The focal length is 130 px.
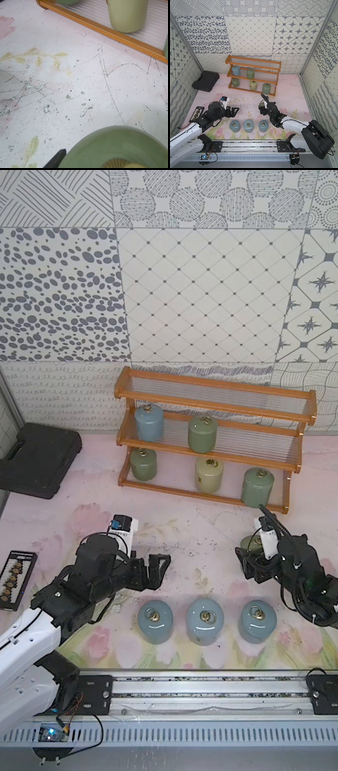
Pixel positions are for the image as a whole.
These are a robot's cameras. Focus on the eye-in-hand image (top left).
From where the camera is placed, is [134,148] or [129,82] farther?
[129,82]

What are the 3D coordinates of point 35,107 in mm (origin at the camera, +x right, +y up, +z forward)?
(-74, -36, 240)

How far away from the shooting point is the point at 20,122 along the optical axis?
235 mm

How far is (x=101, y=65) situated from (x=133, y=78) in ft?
0.216

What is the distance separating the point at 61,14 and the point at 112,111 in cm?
26.4

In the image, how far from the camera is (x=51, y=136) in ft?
0.674

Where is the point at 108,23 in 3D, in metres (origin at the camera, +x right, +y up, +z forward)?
(0.056, 0.127, 0.282)

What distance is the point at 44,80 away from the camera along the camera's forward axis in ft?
0.873

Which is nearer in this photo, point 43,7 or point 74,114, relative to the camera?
point 74,114

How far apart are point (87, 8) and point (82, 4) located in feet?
0.082

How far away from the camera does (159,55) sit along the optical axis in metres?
0.185

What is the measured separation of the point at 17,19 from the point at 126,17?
324 millimetres

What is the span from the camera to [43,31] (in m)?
0.354

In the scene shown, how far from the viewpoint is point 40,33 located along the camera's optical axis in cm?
35.0

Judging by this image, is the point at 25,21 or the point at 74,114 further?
the point at 25,21

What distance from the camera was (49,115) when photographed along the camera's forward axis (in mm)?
224

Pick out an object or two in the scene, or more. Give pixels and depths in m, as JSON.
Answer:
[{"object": "cream canister", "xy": [127, 4], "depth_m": 0.201}, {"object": "held canister", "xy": [115, 154], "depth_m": 0.066}]

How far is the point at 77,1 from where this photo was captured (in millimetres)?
366
